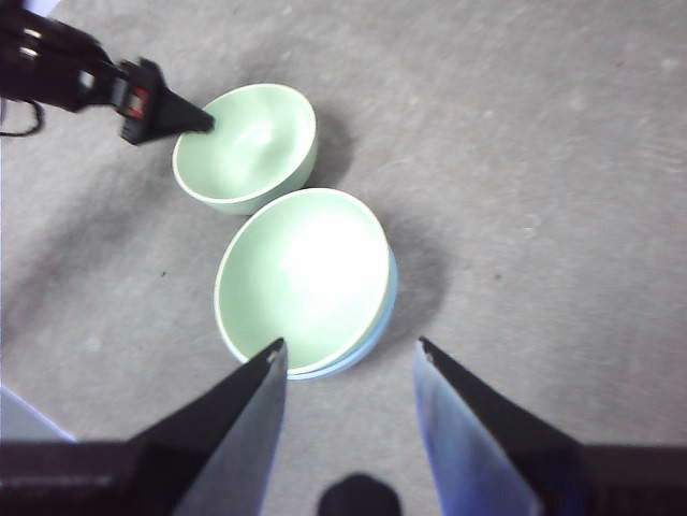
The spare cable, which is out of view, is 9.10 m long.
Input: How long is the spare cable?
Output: The spare cable is 9.10 m long.
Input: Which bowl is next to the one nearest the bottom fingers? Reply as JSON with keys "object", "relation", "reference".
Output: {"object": "other green bowl", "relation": "next to", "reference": "green bowl nearest the bottom fingers"}
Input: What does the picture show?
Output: Two pale green bowls, one with a blue bowl under it, sit on a mottled grey surface, with a dark gripper at the upper left and gripper fingers at the bottom.
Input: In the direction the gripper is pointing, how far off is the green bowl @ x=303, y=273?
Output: Close to 10.0 inches.
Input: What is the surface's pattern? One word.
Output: Mottled
